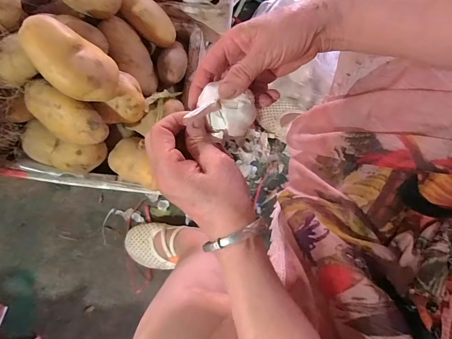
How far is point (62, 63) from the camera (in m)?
0.363
